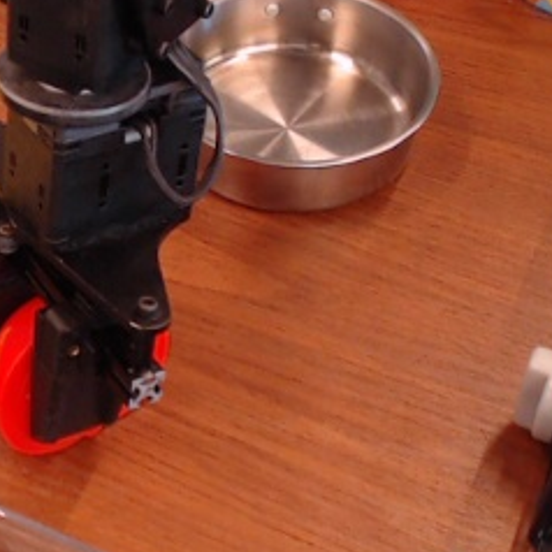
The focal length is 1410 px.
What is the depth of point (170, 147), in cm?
36.9
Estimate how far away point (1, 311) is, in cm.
42.0
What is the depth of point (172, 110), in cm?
36.2
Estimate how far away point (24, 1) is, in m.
0.339
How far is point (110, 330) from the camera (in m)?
0.368
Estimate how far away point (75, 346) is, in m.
0.365
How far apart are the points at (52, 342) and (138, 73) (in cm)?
7.5
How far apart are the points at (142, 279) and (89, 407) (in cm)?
5.4
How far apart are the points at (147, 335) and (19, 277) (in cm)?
7.7
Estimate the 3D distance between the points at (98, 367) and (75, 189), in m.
0.050
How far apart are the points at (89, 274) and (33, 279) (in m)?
0.041
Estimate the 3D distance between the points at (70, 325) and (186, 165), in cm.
5.3
